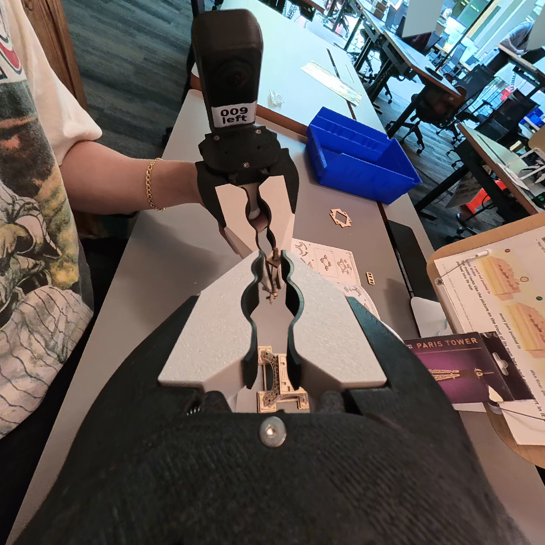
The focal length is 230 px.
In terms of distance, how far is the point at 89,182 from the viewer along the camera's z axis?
0.992ft

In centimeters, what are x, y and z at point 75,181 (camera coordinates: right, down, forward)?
(-25.9, -12.0, 30.1)

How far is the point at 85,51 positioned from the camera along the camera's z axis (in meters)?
1.697

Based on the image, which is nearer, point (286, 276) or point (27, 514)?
point (286, 276)

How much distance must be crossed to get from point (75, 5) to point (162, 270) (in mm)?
3148

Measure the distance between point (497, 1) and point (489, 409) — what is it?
7.002 meters

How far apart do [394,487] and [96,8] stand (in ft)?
11.493

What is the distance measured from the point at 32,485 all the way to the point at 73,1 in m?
3.389

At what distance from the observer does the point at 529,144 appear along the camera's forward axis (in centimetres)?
144.0

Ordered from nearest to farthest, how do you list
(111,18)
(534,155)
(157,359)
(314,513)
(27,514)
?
(314,513), (157,359), (27,514), (534,155), (111,18)

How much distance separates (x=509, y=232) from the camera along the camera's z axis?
1.274ft

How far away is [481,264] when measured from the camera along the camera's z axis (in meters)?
0.394

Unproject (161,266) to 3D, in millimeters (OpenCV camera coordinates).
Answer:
(-165, -9, 341)

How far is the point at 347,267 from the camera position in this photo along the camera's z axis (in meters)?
0.497

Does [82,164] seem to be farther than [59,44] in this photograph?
No

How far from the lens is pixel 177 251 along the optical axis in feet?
1.189

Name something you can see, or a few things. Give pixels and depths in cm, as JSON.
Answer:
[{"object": "spire", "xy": [270, 280], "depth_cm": 18.3}, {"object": "purple package", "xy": [454, 368], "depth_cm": 33.4}, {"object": "paper leaflet", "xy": [327, 259], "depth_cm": 48.6}, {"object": "instruction board", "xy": [495, 295], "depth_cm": 36.8}]

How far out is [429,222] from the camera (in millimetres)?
2396
